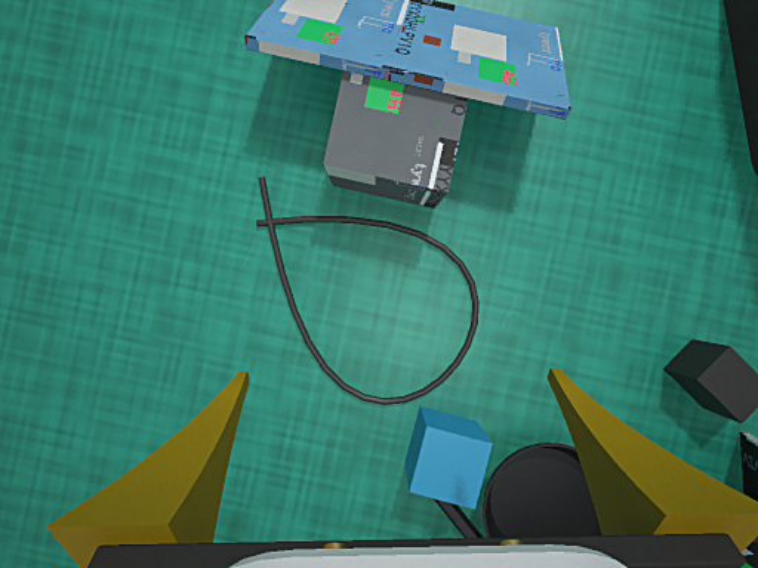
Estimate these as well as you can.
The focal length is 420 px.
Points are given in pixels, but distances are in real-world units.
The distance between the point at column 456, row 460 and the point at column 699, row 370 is 14.4 centimeters.
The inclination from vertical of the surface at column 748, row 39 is 0 degrees.
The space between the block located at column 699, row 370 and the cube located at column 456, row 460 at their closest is 11.7 centimeters.
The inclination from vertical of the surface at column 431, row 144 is 90 degrees.
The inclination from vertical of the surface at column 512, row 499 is 90 degrees.
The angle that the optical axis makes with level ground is 90 degrees.
